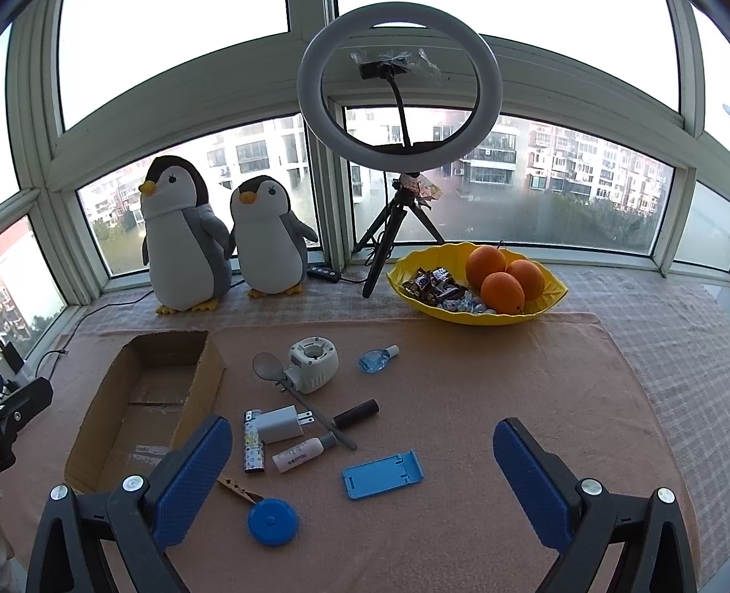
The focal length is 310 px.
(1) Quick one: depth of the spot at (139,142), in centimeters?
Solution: The camera is 43.1 centimeters from the spot at (139,142).
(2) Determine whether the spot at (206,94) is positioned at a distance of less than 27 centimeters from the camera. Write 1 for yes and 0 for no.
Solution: 0
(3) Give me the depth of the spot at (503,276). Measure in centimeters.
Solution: Roughly 44.4 centimeters.
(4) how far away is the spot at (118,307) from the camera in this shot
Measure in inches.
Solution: Maybe 23.0 inches.
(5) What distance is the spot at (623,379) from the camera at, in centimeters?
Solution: 33.7 centimeters or so.
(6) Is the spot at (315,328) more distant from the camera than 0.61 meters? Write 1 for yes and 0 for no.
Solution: 0
